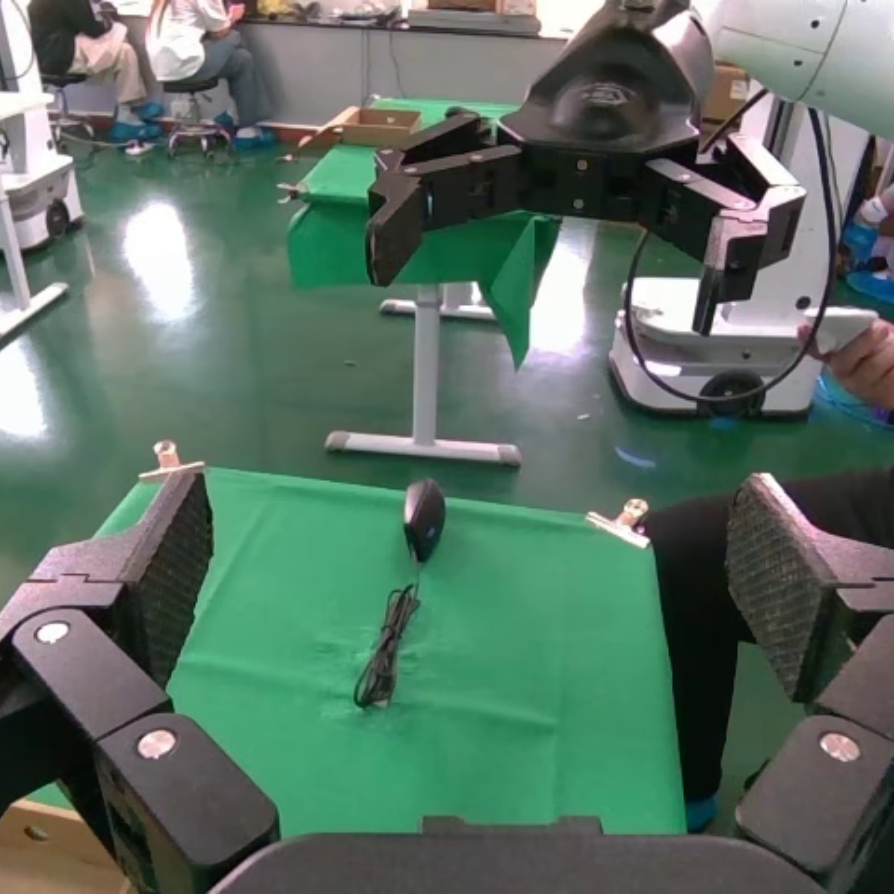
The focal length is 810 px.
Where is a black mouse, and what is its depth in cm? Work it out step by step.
Location: (427, 501)
Edges: (420, 561), (428, 479)
Apparent span = √((428 − 420)² + (561 − 479)²) = 82 px
Actual span ≈ 8.6 cm
Distance = focal length × actual span ÷ apparent span = 810 × 8.6 ÷ 82 = 85.0 cm
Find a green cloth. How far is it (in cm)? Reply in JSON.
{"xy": [328, 252], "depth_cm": 176.3}
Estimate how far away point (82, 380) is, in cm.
247.3
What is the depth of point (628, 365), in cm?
244.9
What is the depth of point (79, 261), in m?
3.256
